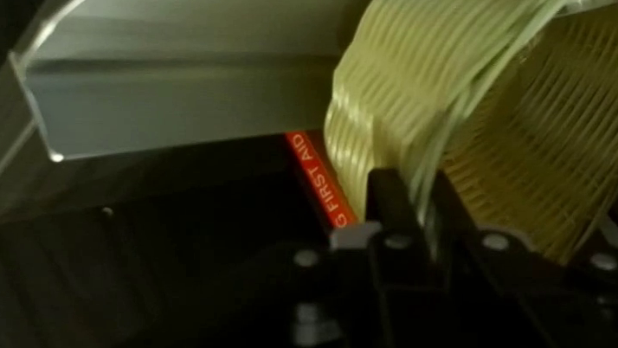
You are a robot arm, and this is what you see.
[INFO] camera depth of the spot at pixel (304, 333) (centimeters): 12
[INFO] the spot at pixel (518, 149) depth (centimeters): 30
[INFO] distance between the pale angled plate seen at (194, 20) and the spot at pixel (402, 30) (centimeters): 6
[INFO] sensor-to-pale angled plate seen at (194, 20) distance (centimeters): 18
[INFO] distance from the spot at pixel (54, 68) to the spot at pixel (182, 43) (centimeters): 4
